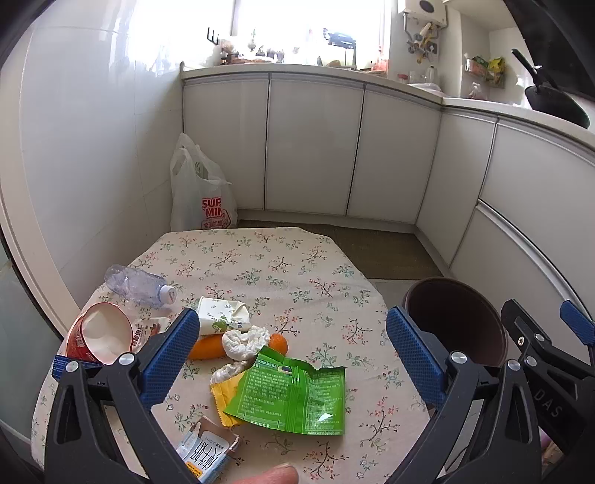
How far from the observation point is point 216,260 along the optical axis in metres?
0.487

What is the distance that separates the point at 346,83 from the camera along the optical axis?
2.517 ft

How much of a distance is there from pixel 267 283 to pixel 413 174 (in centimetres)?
93.6

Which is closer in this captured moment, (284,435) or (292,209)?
(284,435)

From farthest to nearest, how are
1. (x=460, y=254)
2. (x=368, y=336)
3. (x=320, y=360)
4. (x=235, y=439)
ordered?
(x=460, y=254) > (x=368, y=336) > (x=320, y=360) > (x=235, y=439)

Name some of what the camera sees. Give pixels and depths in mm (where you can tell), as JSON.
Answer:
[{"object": "orange carrot", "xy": [279, 342], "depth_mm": 293}, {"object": "clear bottle", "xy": [137, 285]}, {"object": "yellow packet", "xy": [222, 394], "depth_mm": 213}, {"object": "desk", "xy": [260, 268], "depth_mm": 473}, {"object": "bright green wrapper", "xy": [293, 394], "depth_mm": 230}]

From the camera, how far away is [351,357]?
1.020ft

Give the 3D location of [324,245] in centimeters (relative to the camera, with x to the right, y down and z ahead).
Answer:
(7.9, -0.2, 56.7)

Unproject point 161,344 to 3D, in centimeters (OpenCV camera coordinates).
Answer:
(-5.3, 3.9, 7.4)

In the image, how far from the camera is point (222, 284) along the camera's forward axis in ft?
1.395

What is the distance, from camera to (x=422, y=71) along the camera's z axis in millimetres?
1018

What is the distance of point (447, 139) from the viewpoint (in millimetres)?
783

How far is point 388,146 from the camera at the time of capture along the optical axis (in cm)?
90.9

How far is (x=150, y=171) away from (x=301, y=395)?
0.854 m

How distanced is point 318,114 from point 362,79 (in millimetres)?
258

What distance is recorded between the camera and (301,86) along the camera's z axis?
0.785 meters

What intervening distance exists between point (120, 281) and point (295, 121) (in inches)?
34.09

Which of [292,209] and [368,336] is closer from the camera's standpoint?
[368,336]
